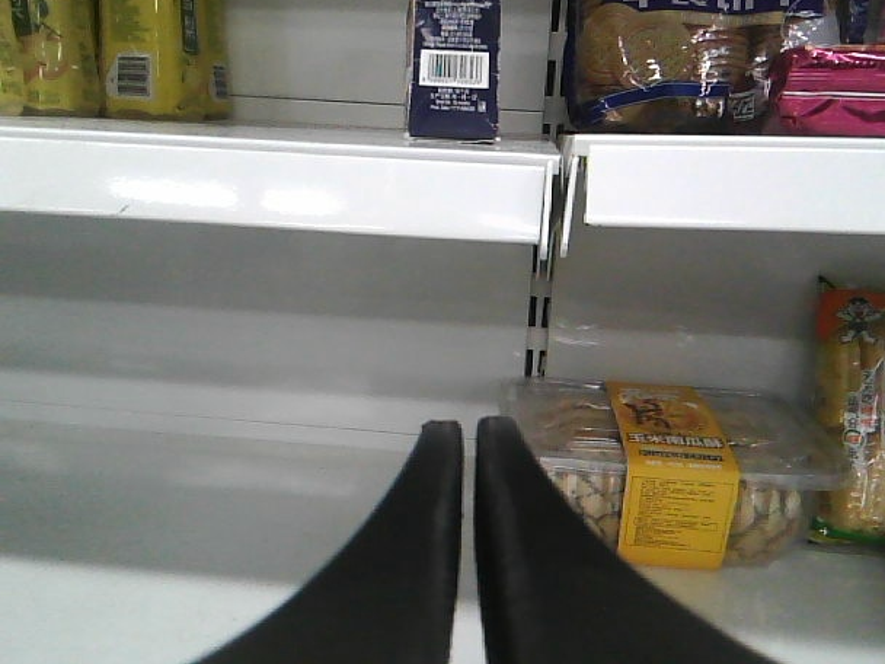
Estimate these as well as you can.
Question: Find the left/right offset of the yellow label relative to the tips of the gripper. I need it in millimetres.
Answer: 136 to the right

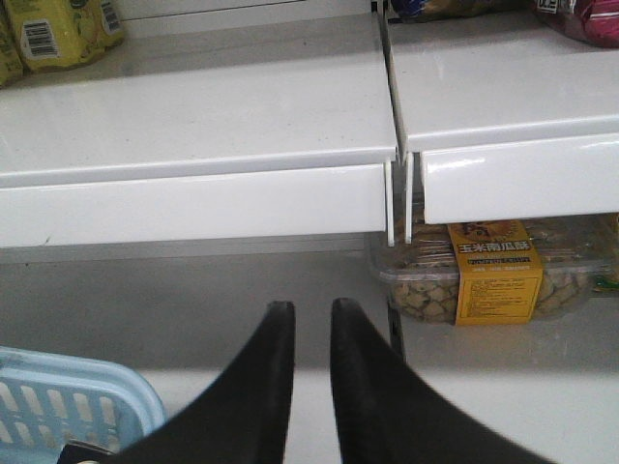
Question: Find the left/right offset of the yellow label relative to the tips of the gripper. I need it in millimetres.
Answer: 167 to the right

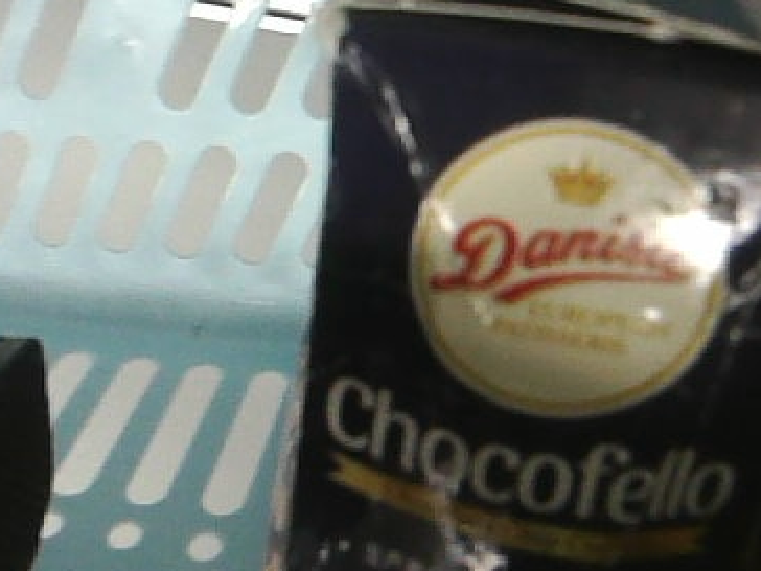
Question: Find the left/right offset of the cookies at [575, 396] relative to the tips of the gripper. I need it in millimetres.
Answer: 16 to the right

